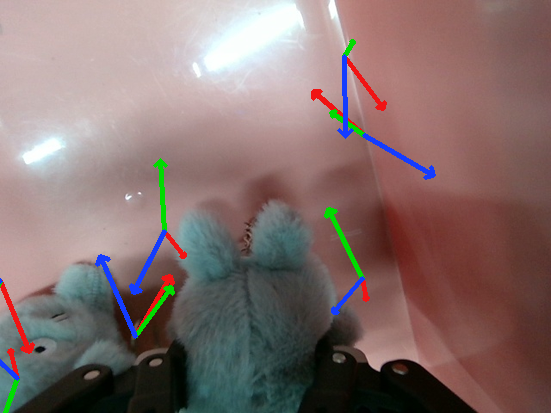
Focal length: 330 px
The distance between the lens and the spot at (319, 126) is 14 centimeters.
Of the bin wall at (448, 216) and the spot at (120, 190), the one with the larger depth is the spot at (120, 190).
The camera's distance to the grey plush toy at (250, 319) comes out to 11 centimeters.
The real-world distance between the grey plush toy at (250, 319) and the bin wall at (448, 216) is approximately 8 centimeters.
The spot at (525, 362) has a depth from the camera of 10 centimeters.
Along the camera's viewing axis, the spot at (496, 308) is 11 centimeters out.
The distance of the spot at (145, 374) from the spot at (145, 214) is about 7 centimeters.
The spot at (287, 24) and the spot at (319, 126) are 4 centimeters apart.
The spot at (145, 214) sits 16 centimeters from the camera.
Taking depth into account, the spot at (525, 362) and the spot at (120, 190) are 17 centimeters apart.
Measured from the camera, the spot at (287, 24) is 13 centimeters away.
